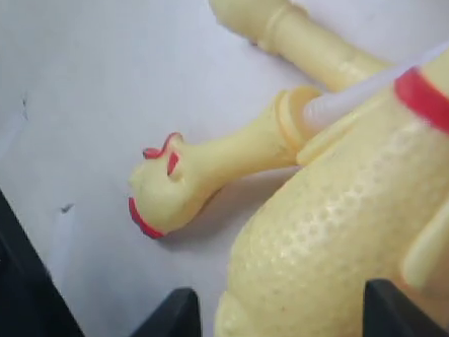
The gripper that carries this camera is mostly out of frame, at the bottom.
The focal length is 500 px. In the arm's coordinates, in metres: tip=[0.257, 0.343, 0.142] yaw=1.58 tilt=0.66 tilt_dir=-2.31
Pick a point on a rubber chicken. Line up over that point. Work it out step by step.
Rubber chicken: pixel (412, 190)
Where the gripper would land: (353, 302)
Error right in the picture: about 0.018 m
Error up in the picture: about 0.037 m
Picture right, in the arm's axes = (cos(yaw), sin(yaw)) = (cos(1.58), sin(1.58)) = (-0.009, 1.000)
Picture up, in the arm's axes = (-sin(yaw), cos(yaw)) = (-1.000, -0.009)
Move = error right * picture right + error up * picture up = 0.018 * (-0.009, 1.000) + 0.037 * (-1.000, -0.009) = (-0.037, 0.018) m
Target = tip + move = (0.257, 0.343) + (-0.037, 0.018) = (0.220, 0.361) m
Length of the move = sqrt((-0.037)^2 + 0.018^2) = 0.041 m
Already lined up (within 0.02 m)? 0.041 >= 0.02, so no
